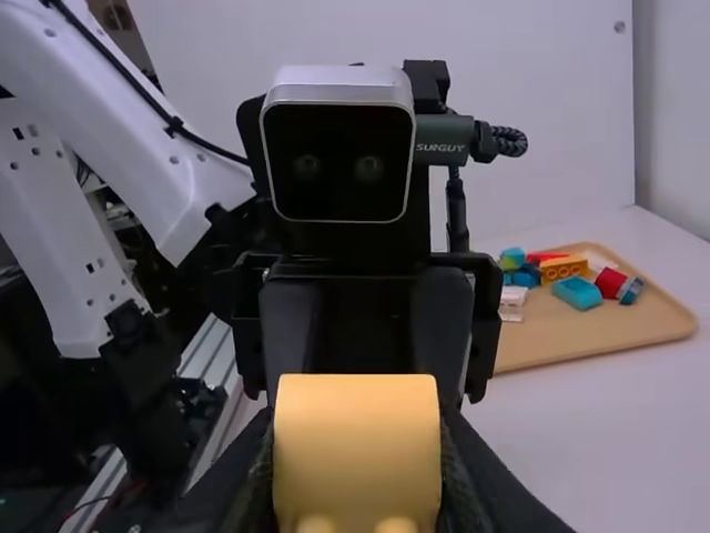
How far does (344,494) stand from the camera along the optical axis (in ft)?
0.26

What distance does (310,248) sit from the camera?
160 mm

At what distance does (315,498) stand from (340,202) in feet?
0.26

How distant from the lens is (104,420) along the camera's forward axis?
1.203 ft

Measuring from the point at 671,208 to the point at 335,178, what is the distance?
0.82 m

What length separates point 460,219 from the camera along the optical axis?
0.19 meters

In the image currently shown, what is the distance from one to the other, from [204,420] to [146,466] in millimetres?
82

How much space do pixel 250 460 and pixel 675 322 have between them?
22.23 inches

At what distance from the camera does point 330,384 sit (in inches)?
3.37

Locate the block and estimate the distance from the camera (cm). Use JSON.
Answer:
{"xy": [357, 443], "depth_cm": 7.9}

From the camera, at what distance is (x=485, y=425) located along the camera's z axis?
0.43 meters

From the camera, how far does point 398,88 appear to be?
0.376 ft

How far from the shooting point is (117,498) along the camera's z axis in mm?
398

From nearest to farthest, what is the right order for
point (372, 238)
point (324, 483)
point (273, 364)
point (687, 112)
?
point (324, 483), point (273, 364), point (372, 238), point (687, 112)

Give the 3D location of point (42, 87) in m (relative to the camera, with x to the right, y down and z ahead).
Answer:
(-0.178, -0.105, 0.245)

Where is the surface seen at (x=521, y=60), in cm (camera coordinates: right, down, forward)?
(27.1, -34.5, 70.6)

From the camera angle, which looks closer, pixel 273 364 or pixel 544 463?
pixel 273 364

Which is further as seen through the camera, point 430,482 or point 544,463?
point 544,463
